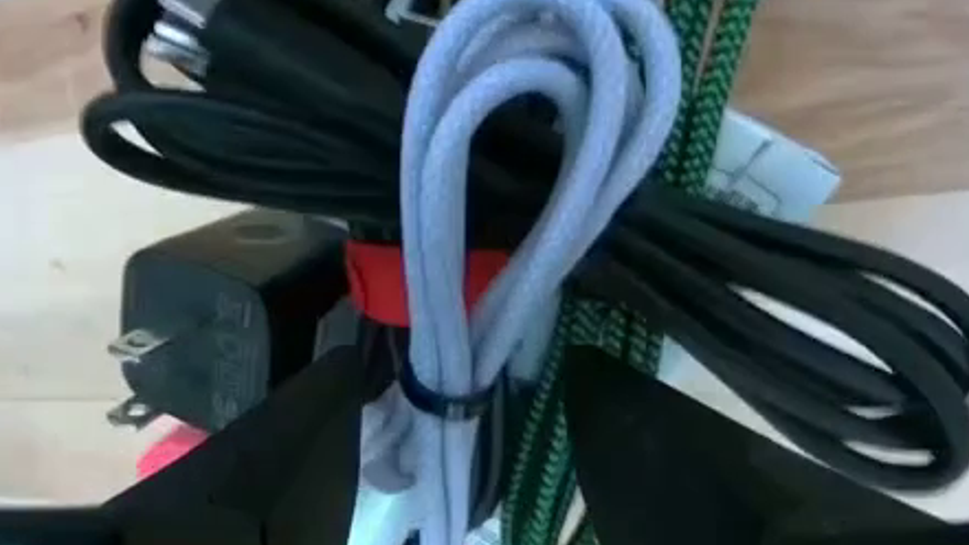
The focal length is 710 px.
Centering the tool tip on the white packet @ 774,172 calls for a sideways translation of 5.1 cm to the right.
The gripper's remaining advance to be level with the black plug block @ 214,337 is 1.2 cm.
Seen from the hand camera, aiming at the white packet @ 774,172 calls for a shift up.
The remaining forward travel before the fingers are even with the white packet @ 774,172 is 1.9 cm.
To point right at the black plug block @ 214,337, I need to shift 4.3 cm to the left and 0.1 cm up.
